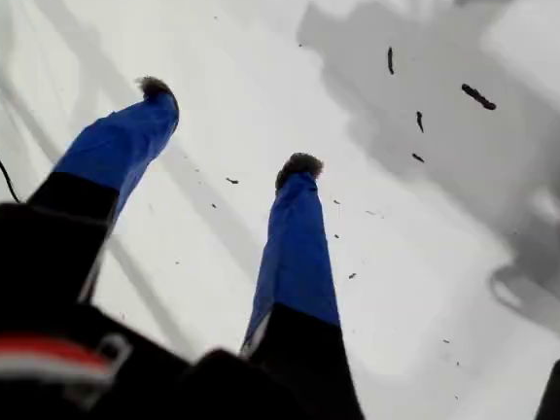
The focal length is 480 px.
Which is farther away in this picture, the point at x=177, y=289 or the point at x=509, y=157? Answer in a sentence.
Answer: In terms of distance to the camera, between the point at x=177, y=289 and the point at x=509, y=157 the larger belongs to the point at x=177, y=289.
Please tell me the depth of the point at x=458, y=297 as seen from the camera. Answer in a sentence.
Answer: From the lens, the point at x=458, y=297 is about 231 millimeters away.
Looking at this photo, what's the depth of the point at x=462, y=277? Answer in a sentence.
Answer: The distance between the camera and the point at x=462, y=277 comes out to 225 millimeters.
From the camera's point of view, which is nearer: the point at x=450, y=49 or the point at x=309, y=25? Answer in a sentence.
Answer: Between the point at x=450, y=49 and the point at x=309, y=25, the lens is nearest to the point at x=450, y=49.
